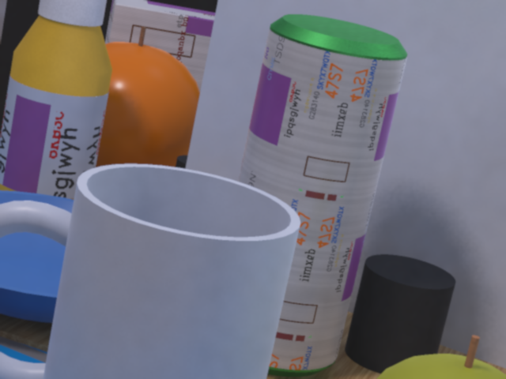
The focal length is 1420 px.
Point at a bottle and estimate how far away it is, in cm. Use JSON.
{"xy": [55, 99], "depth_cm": 64.5}
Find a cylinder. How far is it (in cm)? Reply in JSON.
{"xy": [398, 311], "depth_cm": 56.6}
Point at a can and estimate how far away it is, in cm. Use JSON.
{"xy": [321, 166], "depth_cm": 52.3}
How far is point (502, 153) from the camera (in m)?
0.59
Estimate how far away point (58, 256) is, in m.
0.62
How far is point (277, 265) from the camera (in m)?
0.43
